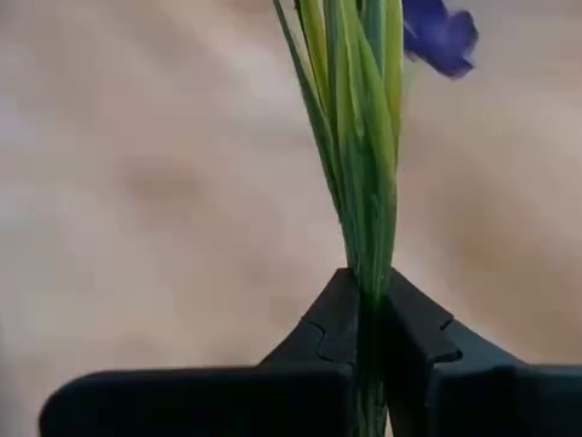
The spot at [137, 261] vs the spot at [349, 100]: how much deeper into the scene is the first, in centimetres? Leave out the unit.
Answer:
18.3
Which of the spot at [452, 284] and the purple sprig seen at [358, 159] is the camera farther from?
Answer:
spot at [452, 284]
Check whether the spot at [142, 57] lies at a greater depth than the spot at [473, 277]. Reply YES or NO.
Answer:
YES
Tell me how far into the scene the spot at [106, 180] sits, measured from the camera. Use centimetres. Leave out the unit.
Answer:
30.0
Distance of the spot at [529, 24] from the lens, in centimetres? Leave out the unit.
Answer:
16.1
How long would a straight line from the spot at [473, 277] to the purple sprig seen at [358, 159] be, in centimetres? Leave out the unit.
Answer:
10.2
